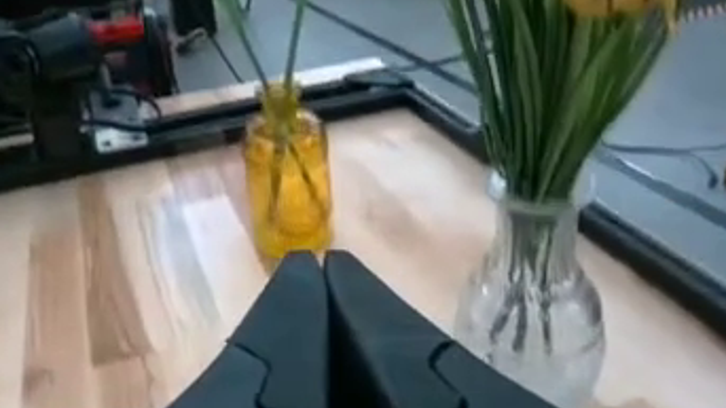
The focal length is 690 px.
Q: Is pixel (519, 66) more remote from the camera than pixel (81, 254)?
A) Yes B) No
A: B
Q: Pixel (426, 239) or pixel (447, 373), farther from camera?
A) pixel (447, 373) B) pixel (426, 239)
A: B
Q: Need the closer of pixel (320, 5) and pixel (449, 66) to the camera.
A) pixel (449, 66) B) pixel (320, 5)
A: A
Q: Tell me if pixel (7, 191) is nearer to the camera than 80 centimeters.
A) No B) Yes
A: B
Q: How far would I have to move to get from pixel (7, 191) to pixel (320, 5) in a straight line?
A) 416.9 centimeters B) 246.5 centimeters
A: A
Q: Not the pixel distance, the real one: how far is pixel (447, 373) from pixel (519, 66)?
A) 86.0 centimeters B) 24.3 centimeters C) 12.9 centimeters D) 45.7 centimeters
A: B
